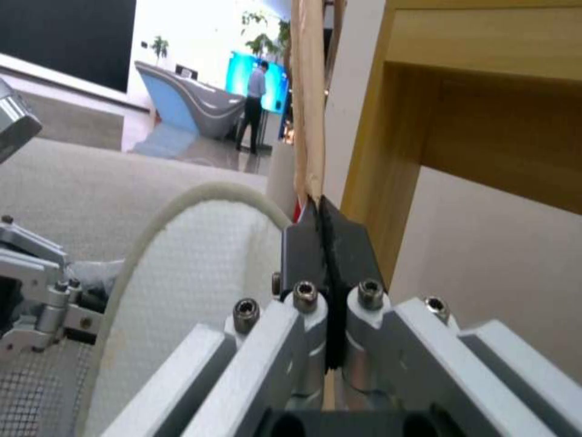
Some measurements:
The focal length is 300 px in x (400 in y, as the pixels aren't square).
I'm trying to tell which is farther from the camera, pixel x=418, y=263 or pixel x=432, y=97. Answer in a sentence.
That would be pixel x=418, y=263.
Who's closer to the camera, pixel x=202, y=255 or pixel x=449, y=57? Answer in a sentence.
Pixel x=202, y=255 is closest.
i need the depth for pixel x=122, y=295
Answer in inches. Tell me briefly.
Maybe 5.1 inches.
Which is further off, pixel x=533, y=295 or pixel x=199, y=261? Answer in a sentence.
Pixel x=533, y=295 sits farther back.
Tell me how far it is between pixel x=432, y=97 and pixel x=199, y=261. Answer in inches. Tell me briefly.
About 33.8 inches apart.
